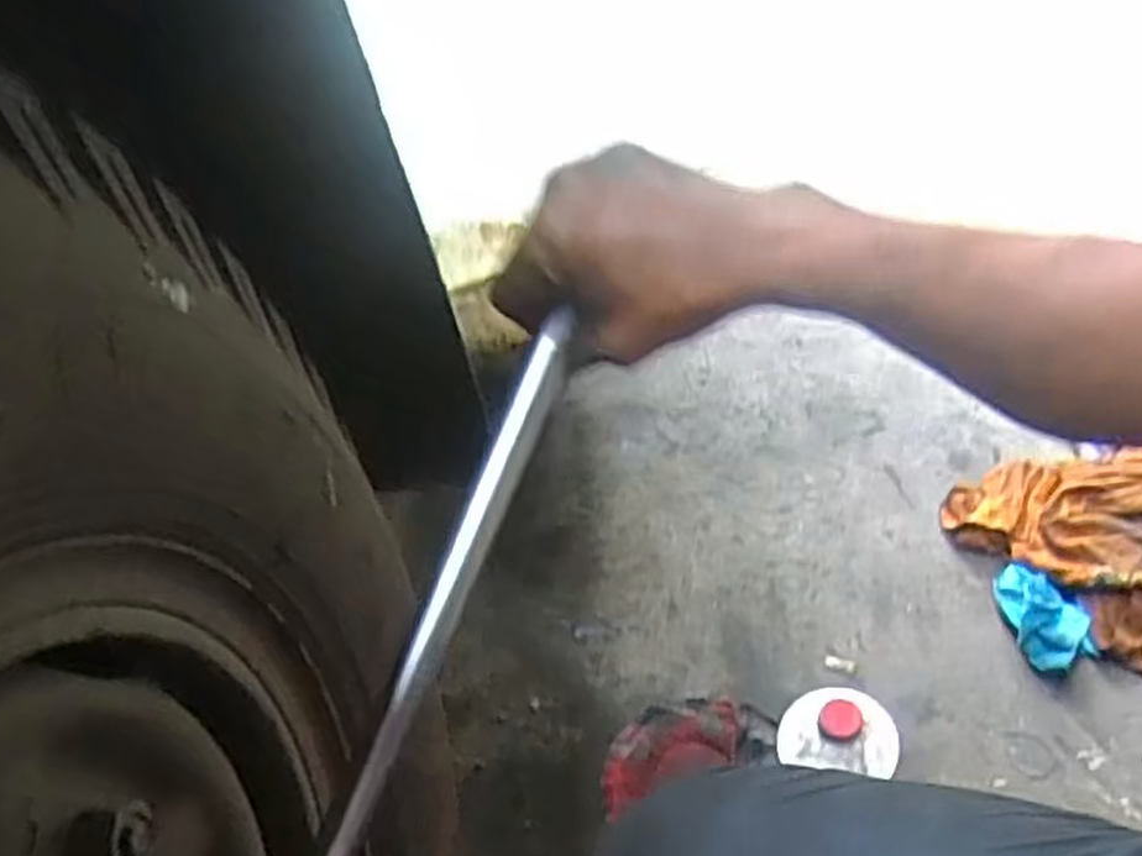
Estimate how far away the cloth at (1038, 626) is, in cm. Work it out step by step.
Endpoints: (1005, 564), (1072, 669)
Actual size ~ 12.2 cm
Apparent size = sqrt((1072 - 1005)**2 + (669 - 564)**2) = 125 px
Focal length ~ 960 px
Depth = focal length * actual size / apparent size = 960 * 12.2 / 125 = 93.7 cm
